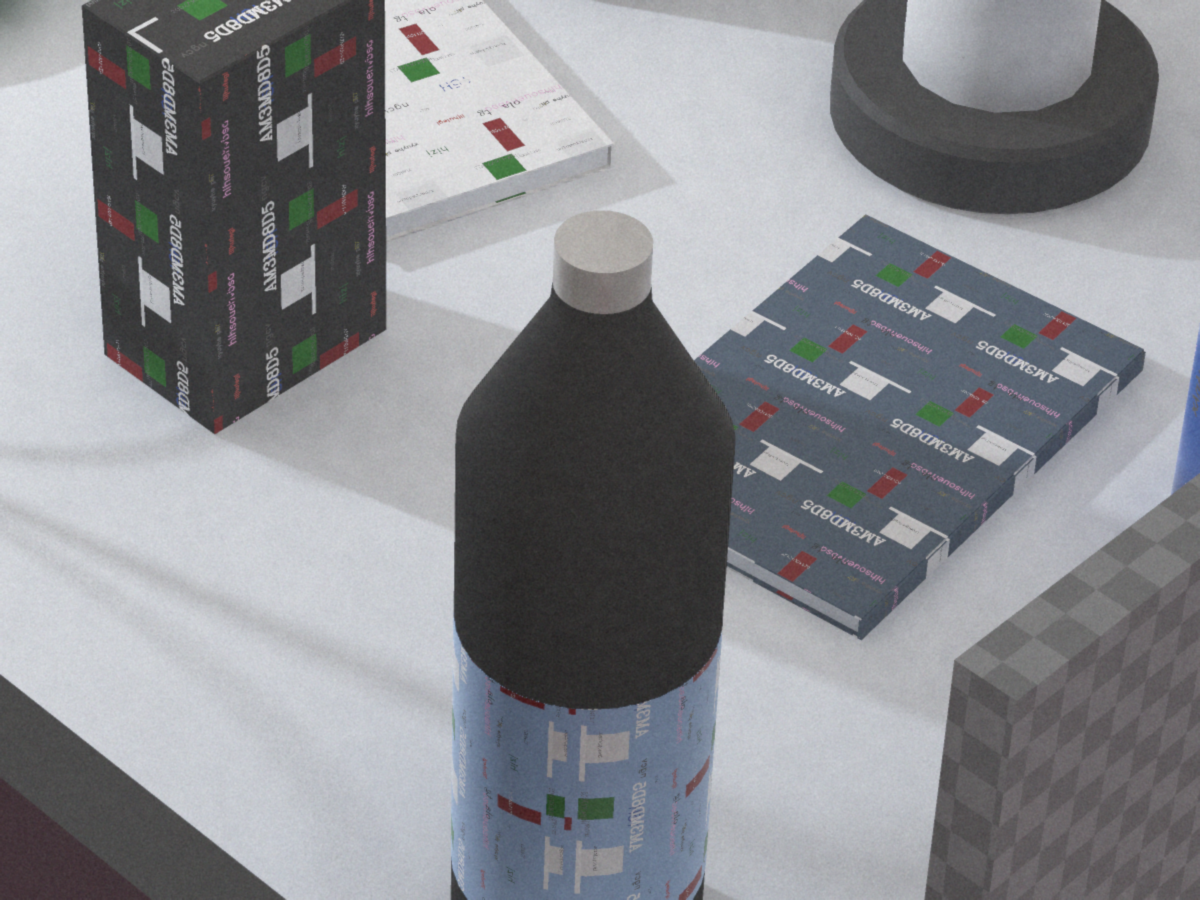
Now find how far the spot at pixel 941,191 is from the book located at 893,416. Estimated: 15 centimeters.
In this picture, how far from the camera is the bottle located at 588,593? Roughly 127 centimeters from the viewpoint.
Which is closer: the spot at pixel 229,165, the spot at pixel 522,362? The spot at pixel 522,362 is nearer.
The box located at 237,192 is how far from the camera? Its depth is about 156 centimeters.
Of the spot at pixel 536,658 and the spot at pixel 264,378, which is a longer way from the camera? Probably the spot at pixel 264,378.
